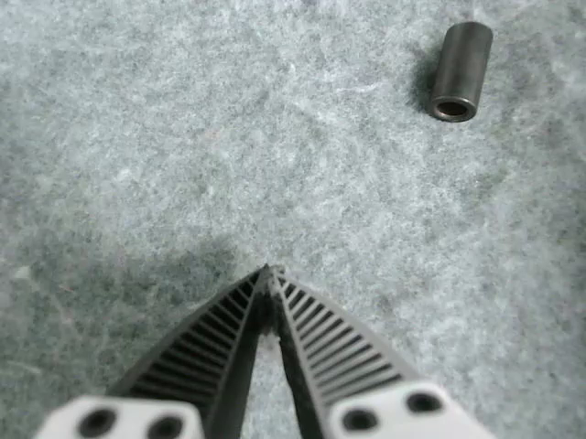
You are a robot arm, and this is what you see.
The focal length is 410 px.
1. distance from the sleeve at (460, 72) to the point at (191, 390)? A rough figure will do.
From the sleeve at (460, 72) to the point at (191, 390) it is 0.14 m.
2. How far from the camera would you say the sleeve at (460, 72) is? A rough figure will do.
The distance between the camera and the sleeve at (460, 72) comes out to 0.15 m.
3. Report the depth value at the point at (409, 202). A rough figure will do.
Seen from the camera, the point at (409, 202) lies at a depth of 0.15 m.
